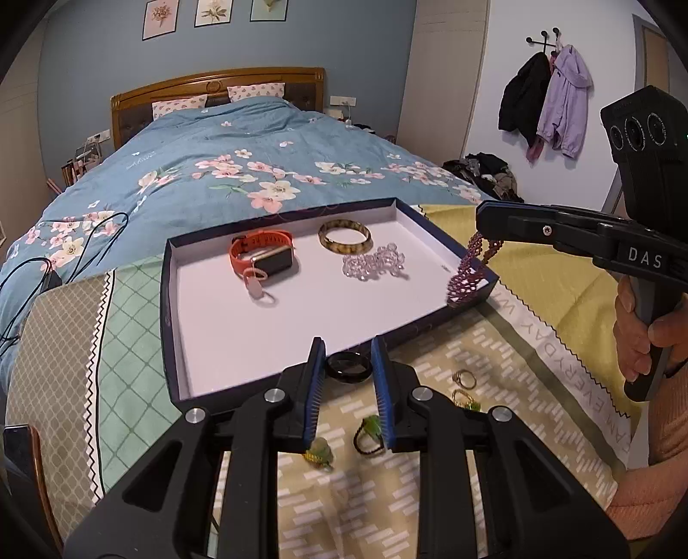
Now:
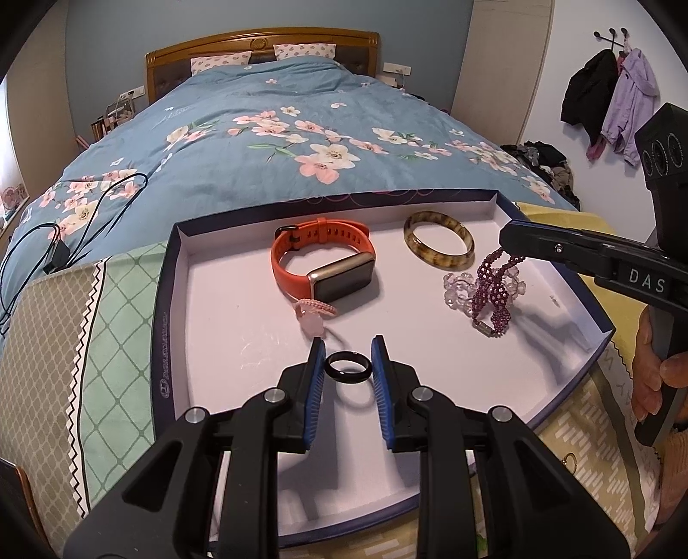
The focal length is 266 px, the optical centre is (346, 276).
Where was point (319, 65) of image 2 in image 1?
[269, 104]
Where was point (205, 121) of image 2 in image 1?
[171, 166]
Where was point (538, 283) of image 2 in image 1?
[429, 255]
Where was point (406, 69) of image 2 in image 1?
[351, 100]
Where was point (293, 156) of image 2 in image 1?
[246, 193]
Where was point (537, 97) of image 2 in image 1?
[476, 111]
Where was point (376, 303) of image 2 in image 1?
[296, 276]
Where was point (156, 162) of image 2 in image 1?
[132, 204]
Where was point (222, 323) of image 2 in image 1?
[201, 295]
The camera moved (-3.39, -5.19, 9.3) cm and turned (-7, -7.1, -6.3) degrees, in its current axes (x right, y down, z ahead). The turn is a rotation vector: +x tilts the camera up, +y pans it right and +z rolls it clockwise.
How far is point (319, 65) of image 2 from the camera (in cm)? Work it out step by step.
In image 1: (269, 104)
Lens distortion: too large to triangulate
Depth ≈ 130.0 cm
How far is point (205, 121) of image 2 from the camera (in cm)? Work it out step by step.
In image 1: (171, 166)
Lens distortion: too large to triangulate
Depth ≈ 54.4 cm
